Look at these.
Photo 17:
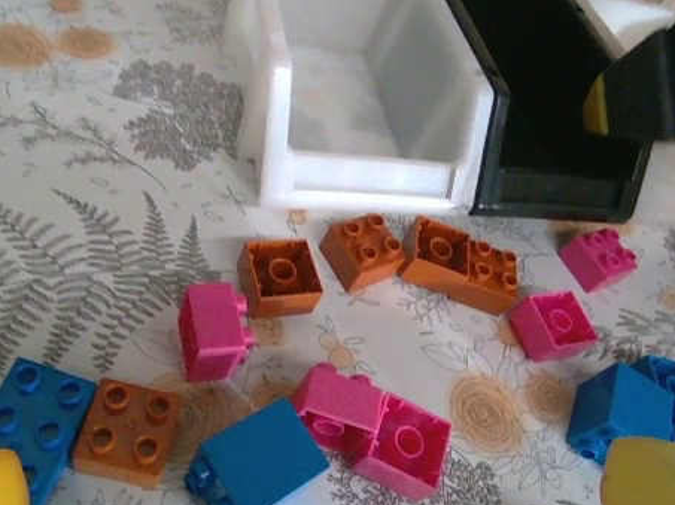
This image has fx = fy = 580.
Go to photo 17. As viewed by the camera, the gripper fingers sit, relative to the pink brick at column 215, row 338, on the right.
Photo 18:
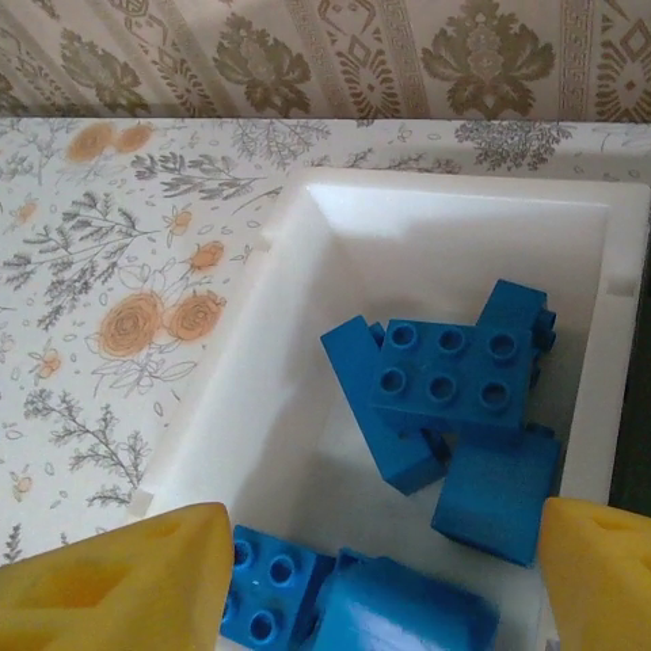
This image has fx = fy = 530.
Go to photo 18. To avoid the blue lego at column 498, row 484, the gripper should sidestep left.
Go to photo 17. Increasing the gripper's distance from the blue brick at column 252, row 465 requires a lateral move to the right.
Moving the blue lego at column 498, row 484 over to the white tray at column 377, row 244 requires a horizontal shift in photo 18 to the left.
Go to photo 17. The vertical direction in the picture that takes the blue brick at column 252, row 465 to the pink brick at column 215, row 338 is up.
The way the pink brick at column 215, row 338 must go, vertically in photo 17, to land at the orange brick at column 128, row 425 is down.
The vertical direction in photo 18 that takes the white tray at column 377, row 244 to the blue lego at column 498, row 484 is down.
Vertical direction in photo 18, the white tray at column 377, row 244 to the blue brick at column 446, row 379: down.
